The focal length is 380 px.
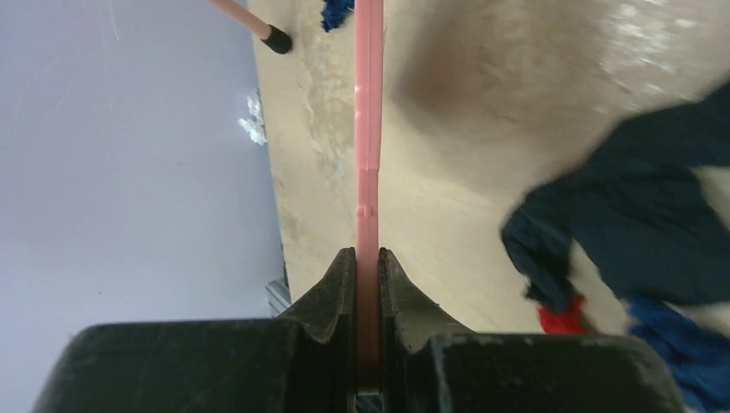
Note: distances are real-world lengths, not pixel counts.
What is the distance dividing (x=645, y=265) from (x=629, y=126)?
6.1cm

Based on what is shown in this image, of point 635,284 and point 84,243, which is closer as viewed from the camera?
point 635,284

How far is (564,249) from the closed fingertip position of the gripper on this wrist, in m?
0.12

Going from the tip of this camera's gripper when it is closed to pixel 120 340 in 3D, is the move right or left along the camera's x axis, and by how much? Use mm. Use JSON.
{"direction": "left", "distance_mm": 20}

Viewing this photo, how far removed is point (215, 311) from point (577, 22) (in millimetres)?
566

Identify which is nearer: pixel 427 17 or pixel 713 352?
pixel 713 352

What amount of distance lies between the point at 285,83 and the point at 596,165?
12.23 inches

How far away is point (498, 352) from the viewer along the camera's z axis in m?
0.03

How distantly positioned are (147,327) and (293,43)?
0.36 meters

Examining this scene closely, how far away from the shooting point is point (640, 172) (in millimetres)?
138

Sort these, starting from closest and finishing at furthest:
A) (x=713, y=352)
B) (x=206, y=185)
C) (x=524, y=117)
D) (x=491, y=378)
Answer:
(x=491, y=378)
(x=713, y=352)
(x=524, y=117)
(x=206, y=185)

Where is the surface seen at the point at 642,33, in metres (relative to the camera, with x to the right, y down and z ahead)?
(0.109, -0.072, 0.149)

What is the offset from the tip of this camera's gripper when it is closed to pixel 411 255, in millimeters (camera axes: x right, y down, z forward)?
(34, 10, 161)

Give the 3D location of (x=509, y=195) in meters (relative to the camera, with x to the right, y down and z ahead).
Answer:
(0.081, -0.009, 0.220)

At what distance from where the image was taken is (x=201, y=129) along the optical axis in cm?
46.5

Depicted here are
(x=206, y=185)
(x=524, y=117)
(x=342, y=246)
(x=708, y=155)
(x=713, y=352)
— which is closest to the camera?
(x=708, y=155)

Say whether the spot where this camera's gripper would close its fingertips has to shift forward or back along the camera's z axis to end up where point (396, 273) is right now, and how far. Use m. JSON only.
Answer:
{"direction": "back", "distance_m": 0.032}

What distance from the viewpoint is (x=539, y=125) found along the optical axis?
0.19 m

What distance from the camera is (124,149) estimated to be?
1.369 ft

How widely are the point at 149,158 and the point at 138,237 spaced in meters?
0.10

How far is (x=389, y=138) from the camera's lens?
0.939 feet

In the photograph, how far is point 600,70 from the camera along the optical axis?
0.17 m

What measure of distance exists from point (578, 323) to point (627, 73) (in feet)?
0.42

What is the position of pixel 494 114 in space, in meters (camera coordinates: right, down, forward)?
(0.069, -0.055, 0.211)

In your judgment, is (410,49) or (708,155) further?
(410,49)

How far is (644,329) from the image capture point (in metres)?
0.17

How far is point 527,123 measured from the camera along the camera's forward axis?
198mm
